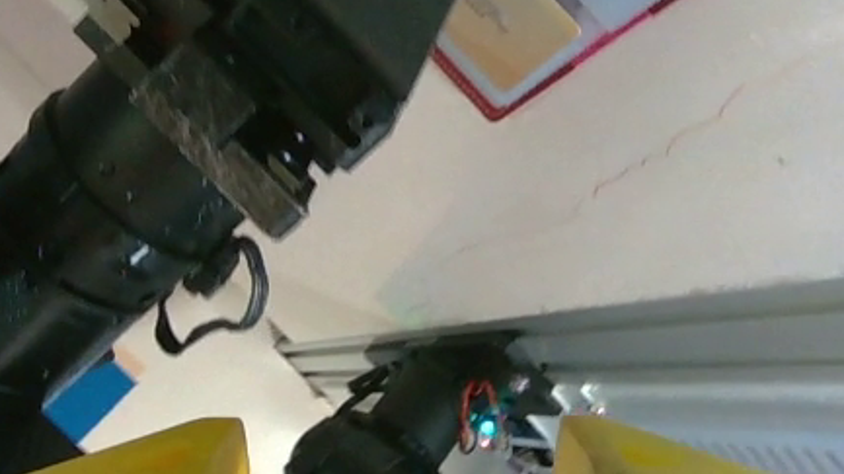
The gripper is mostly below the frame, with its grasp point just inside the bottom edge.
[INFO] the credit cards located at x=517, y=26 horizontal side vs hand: right
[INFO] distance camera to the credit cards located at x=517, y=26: 28.8 cm
